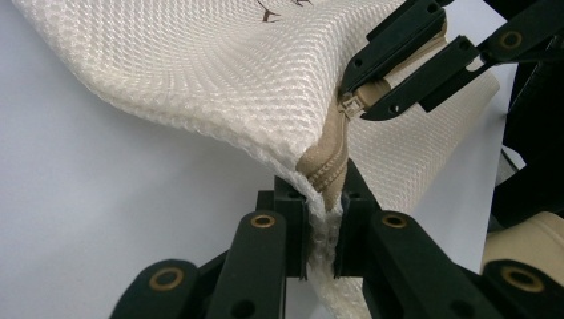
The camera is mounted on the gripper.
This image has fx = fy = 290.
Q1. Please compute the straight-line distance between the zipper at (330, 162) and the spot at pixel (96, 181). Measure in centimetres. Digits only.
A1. 8.5

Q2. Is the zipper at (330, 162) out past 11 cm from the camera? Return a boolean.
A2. False

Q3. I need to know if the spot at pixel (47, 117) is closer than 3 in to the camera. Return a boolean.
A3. False

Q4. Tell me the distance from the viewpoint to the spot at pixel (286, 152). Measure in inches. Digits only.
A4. 2.9

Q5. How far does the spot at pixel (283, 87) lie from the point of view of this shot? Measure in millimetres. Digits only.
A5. 83

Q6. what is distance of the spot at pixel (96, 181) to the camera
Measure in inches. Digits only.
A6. 4.1

